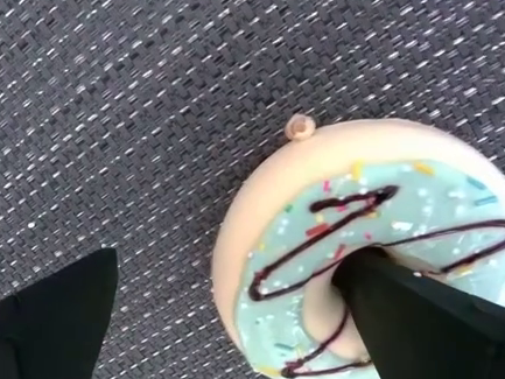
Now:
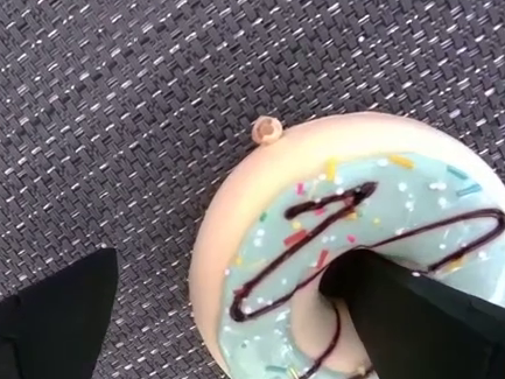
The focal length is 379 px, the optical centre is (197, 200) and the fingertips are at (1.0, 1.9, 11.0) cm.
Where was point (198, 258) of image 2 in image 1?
[224, 239]
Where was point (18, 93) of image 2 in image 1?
[49, 85]
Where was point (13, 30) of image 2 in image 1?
[42, 27]
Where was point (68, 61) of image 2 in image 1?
[92, 53]
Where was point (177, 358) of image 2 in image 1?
[201, 327]
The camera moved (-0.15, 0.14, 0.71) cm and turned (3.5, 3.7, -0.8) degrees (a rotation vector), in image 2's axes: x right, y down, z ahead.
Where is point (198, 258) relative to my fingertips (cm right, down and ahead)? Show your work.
Same point in image 1: (224, 239)
Lens distortion: small
Without the rotation = (224, 239) rotated by (-3.5, -3.7, 0.8) degrees = (199, 263)
Disparity in y = 263 − 258 = 5 px, too small to triangulate
Estimated depth ≈ 9.5 cm
Right of the camera = (x − centre x) × depth ÷ focal length = (198 − 197) × 9.5 ÷ 379 = 0.0 cm
Down from the camera = (y − centre y) × depth ÷ focal length = (258 − 200) × 9.5 ÷ 379 = 1.5 cm
Offset = (right, down, depth) − fingertips = (0.0, 1.5, 9.5) − (1.0, 1.9, 11.0) = (-1.0, -0.4, -1.5) cm
Between the fingers? yes
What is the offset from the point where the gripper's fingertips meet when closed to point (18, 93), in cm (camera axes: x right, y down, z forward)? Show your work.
Same point in image 1: (49, 85)
Lens distortion: small
Without the rotation = (49, 85) rotated by (-3.5, -3.7, 0.8) degrees = (24, 105)
Disparity in y = 105 − 93 = 12 px
Pixels from centre = 105 − 200 = -95 px
Depth = (focal length × move down − pixels from centre × move ahead) ÷ disparity = (379 × 0.14 − (-95) × 0.71) ÷ 12 = (53.06 − (-67.45)) ÷ 12 = 120.51 ÷ 12 = 10.0 cm
Right of the camera = (x − centre x) × depth ÷ focal length = (18 − 197) × 10.0 ÷ 379 = -4.7 cm
Down from the camera = (y − centre y) × depth ÷ focal length = (93 − 200) × 10.0 ÷ 379 = -2.8 cm
Offset = (right, down, depth) − fingertips = (-4.7, -2.8, 10.0) − (1.0, 1.9, 11.0) = (-5.7, -4.7, -1.0) cm
Between the fingers? no
